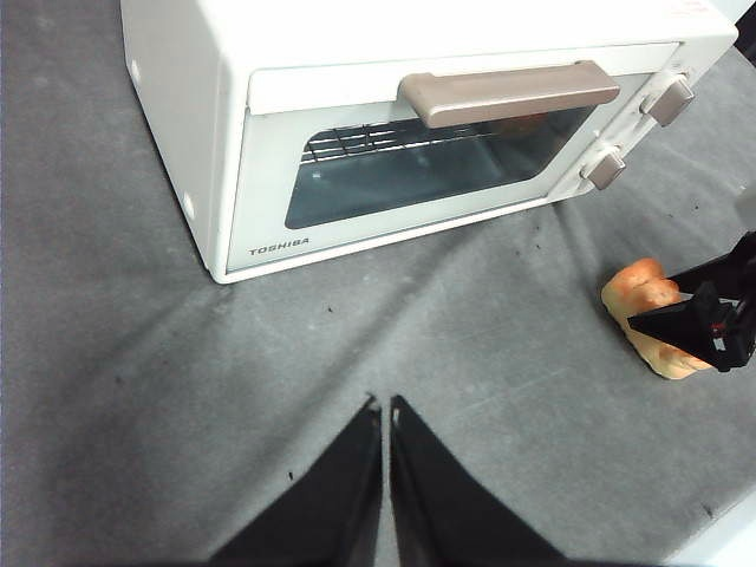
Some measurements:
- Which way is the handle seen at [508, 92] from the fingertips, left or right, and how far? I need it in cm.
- Right: 6.1 centimeters
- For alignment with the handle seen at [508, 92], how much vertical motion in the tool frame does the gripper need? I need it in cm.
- Up: 6.7 centimeters
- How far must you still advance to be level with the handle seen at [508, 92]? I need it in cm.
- 17.1 centimeters
